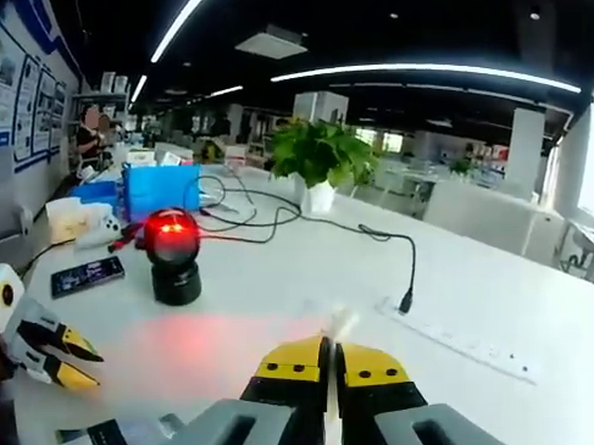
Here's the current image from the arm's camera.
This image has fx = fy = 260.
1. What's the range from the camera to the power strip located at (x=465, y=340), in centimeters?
The z-distance from the camera to the power strip located at (x=465, y=340) is 29.9cm.
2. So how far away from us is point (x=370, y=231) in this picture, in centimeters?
The distance between the lens and point (x=370, y=231) is 73.9cm.
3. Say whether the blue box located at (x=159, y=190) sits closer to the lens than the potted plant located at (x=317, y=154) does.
Yes
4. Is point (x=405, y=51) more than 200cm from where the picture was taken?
Yes
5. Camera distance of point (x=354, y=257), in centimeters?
In camera coordinates, point (x=354, y=257) has a depth of 56.6cm.
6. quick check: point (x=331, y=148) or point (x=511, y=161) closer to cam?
Between point (x=331, y=148) and point (x=511, y=161), the one that comes first in depth is point (x=331, y=148).
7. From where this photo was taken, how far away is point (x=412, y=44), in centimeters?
Point (x=412, y=44) lies at roughly 269.0cm from the camera.
